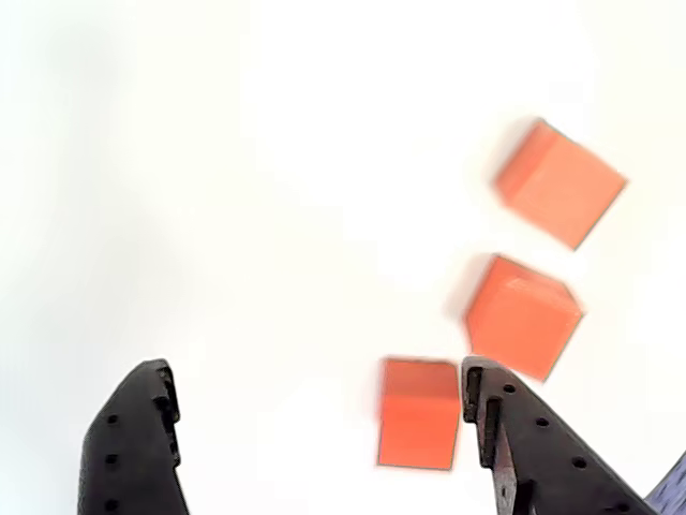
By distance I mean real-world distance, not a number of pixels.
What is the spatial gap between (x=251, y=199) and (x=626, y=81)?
0.11 m

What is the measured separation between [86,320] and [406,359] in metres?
0.10

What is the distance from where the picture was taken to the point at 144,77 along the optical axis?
5.97 inches

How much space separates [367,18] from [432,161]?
1.72 inches

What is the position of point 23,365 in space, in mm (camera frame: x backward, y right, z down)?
(-171, -132, 40)

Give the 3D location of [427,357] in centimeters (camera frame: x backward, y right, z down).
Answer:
(-17.2, 1.2, 3.1)

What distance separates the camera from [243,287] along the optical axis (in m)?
0.17

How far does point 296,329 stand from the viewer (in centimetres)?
16.8

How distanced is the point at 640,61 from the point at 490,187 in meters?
0.06

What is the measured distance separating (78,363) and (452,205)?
0.13 meters

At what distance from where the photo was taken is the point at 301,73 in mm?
153

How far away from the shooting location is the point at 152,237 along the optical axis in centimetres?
16.1

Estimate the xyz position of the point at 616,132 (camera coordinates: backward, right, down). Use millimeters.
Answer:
(-156, 67, -35)

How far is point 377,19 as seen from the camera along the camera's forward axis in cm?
14.9

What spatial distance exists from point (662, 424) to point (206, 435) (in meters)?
0.16

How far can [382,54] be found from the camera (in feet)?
0.50

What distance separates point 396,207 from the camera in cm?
16.1

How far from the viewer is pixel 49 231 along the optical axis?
0.16 meters
